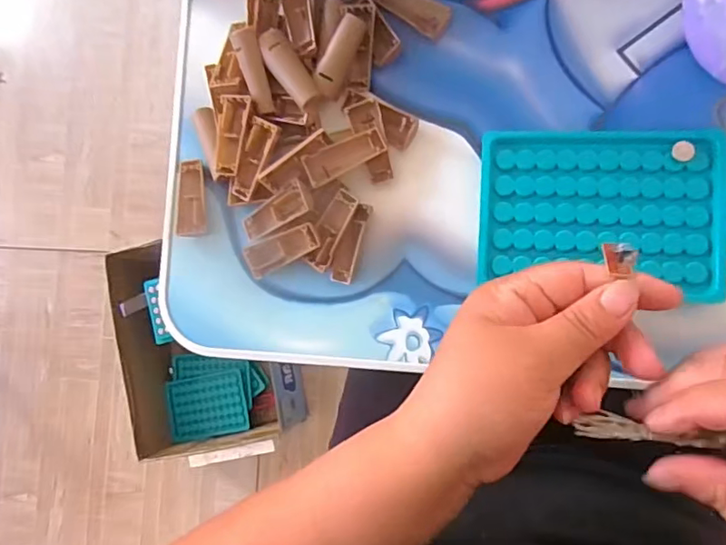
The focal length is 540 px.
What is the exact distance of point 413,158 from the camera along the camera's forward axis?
335 millimetres

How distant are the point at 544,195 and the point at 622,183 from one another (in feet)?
0.14

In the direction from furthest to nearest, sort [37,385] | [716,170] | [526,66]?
[37,385]
[526,66]
[716,170]

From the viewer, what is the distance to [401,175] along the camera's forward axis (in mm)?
336

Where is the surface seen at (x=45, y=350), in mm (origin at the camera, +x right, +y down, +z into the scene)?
(-554, 136, 967)

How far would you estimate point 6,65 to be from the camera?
3.340ft

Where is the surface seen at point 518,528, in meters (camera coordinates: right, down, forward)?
(0.081, 0.133, 0.281)

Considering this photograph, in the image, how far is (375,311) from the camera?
0.34 meters

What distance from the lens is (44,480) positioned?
3.162ft

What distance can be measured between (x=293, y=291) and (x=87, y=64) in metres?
0.87

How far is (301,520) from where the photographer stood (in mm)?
245

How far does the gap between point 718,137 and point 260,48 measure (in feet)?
0.87

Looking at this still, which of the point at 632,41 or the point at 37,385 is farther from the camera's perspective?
the point at 37,385

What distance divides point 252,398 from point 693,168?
71.2cm

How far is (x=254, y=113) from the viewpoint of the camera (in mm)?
341

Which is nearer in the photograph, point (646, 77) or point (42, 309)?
point (646, 77)

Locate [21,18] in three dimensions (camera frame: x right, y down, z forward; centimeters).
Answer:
(-62.0, -46.1, 100.8)

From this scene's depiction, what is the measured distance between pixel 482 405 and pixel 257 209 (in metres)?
0.19

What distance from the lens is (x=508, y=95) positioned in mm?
327

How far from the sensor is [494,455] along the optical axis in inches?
9.05

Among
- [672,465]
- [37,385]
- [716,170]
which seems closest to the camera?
[672,465]

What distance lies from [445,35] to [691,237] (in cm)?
18.6

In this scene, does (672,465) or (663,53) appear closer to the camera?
(672,465)
